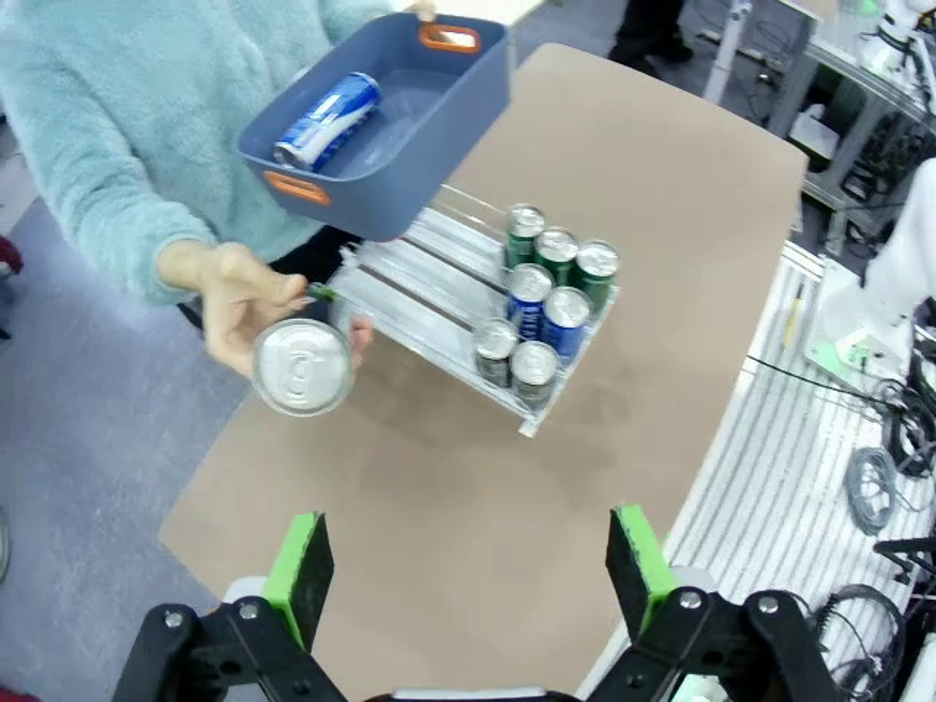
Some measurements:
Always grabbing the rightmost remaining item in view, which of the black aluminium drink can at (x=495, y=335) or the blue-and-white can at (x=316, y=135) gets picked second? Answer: the blue-and-white can
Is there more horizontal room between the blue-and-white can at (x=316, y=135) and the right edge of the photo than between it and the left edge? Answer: yes
